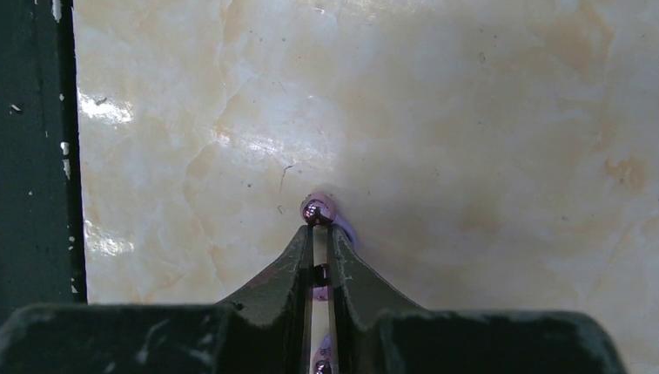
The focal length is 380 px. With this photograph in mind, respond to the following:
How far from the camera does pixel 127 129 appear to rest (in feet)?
0.508

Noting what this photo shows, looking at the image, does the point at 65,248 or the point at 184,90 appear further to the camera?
the point at 65,248

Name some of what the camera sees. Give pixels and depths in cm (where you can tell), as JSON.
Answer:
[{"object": "tiny earbud", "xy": [314, 272]}, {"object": "glossy bead", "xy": [319, 208], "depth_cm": 14.5}]

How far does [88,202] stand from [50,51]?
0.214 ft

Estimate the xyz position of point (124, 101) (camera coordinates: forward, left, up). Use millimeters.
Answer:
(151, 83, 34)

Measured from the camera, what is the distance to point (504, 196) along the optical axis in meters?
0.135

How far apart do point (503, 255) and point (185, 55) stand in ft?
0.464

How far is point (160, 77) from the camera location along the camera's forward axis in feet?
0.473

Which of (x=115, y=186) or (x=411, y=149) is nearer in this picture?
(x=411, y=149)

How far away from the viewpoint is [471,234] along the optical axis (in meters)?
0.142

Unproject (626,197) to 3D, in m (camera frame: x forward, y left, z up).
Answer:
(0.127, -0.102, -0.004)

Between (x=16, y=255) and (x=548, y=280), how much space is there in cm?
24.5

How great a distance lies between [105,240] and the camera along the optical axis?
17.7cm

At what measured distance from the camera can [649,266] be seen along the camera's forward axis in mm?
134

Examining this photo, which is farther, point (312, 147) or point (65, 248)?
point (65, 248)

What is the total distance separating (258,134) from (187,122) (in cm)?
3.0

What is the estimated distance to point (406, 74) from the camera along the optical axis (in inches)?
5.02

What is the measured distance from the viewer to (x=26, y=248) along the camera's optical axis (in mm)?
185
